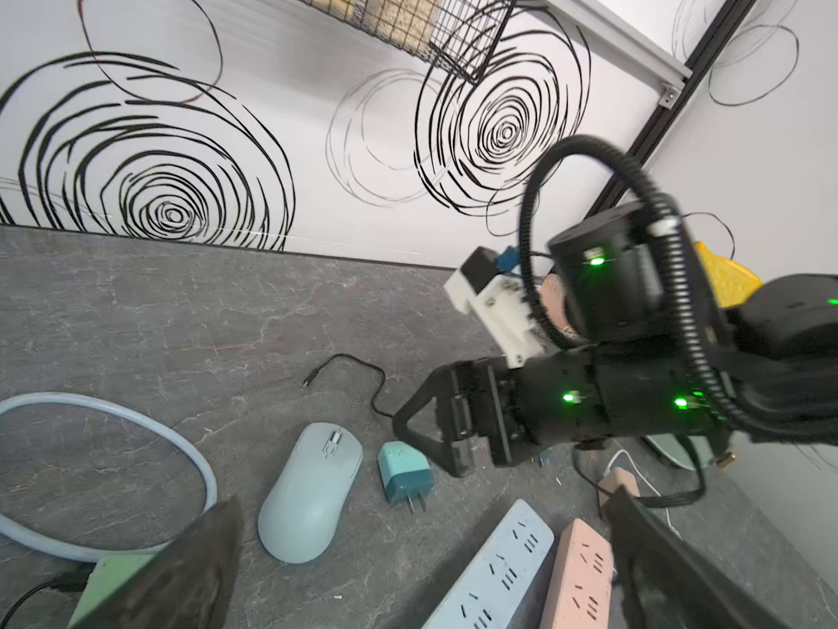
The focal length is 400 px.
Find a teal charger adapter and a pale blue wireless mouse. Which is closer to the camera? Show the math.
Teal charger adapter: pixel (404, 465), depth ≈ 36.2 cm
Pale blue wireless mouse: pixel (302, 507), depth ≈ 29.9 cm
Depths: 29.9 < 36.2
Closer to the camera: pale blue wireless mouse
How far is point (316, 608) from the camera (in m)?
0.28
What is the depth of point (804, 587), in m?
0.48
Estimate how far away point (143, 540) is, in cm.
27.1
